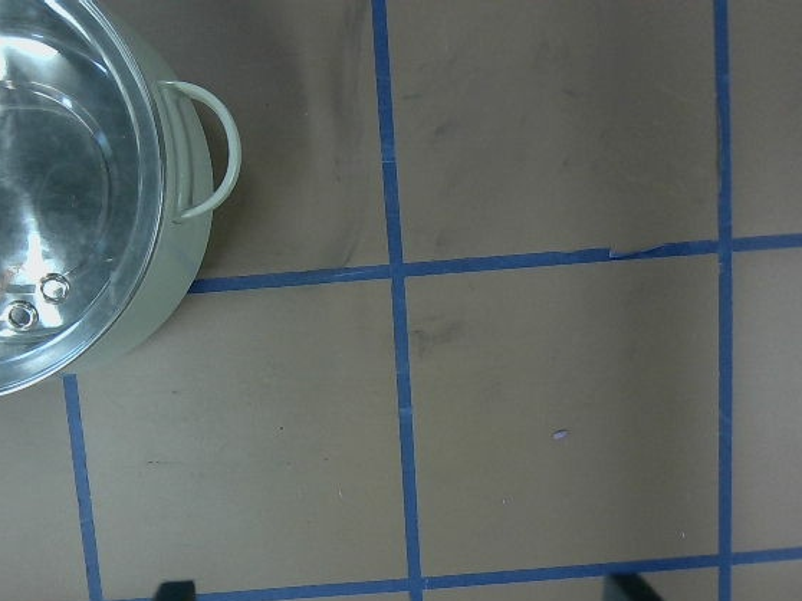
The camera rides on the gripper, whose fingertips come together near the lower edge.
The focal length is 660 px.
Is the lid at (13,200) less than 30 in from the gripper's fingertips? yes
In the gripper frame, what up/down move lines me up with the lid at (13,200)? up 4.7 in
